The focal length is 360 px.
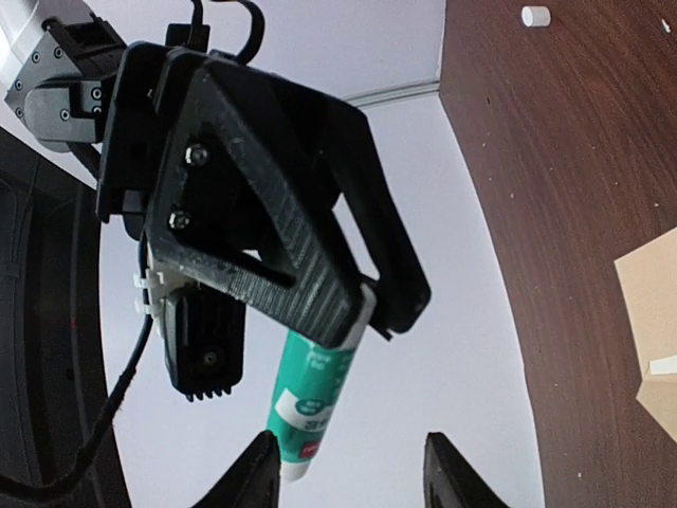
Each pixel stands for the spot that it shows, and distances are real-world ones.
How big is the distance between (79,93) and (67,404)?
10.420 ft

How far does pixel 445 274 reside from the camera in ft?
2.182

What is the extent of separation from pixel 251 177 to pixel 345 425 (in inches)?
25.61

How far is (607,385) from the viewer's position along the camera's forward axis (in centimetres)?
29.0

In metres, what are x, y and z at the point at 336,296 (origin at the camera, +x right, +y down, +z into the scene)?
(-0.002, 0.006, 0.068)

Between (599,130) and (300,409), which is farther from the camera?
(599,130)

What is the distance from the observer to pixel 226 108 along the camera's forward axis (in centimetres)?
7.6

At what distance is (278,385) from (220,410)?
0.691m

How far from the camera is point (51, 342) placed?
226.9 centimetres

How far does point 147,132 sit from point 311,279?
0.081 metres

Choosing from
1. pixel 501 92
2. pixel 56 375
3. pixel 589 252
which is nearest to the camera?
pixel 589 252

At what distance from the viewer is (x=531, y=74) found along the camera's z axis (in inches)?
12.30

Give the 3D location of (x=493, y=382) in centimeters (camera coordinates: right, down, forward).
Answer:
(27.2, 22.0, 60.2)

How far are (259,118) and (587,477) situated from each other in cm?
52.3

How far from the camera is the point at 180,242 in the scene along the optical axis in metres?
0.097

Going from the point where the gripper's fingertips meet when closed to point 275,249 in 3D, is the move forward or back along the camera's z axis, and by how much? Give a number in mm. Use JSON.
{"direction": "forward", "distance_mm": 37}

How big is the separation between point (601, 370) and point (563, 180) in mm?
207

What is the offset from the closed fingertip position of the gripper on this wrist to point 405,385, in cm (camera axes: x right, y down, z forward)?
(10.7, 17.3, 54.2)

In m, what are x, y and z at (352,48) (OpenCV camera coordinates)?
(0.010, -0.433, 0.624)

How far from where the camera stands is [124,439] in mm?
702

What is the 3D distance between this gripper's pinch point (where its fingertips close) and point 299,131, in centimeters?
10.3

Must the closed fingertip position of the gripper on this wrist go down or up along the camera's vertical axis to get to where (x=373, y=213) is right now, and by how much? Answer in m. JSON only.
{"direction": "up", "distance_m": 0.066}

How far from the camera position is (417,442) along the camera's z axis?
606mm

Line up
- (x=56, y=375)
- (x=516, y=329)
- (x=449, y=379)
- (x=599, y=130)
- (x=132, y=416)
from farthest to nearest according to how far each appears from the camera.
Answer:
(x=56, y=375)
(x=132, y=416)
(x=449, y=379)
(x=516, y=329)
(x=599, y=130)

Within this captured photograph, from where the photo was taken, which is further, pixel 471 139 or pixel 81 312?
pixel 81 312

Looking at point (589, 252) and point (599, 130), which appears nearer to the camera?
point (599, 130)

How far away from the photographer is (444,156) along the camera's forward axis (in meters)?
0.719
